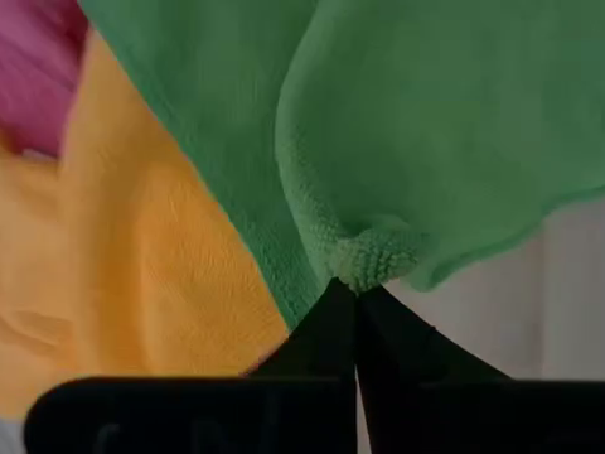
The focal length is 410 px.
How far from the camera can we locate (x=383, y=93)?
0.145 m

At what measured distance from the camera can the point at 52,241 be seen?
0.616ft

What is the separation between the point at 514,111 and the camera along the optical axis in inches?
5.83

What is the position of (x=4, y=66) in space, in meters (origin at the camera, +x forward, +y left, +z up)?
(0.160, 0.113, 0.061)

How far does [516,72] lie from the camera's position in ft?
0.471

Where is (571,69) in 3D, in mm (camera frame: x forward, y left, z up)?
(143, -98, 57)

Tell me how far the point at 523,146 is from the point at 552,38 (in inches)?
1.51

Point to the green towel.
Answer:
[369, 256]

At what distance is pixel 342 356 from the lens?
0.210 ft

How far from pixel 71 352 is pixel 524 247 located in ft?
0.771

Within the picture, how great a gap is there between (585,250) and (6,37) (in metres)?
0.258

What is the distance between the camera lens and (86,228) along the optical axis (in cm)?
16.4

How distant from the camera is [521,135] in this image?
151 millimetres

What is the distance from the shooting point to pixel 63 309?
0.202 meters

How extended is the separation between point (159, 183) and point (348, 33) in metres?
0.089

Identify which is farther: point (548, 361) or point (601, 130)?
point (548, 361)

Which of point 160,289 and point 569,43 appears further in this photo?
point 160,289

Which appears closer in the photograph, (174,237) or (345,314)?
(345,314)
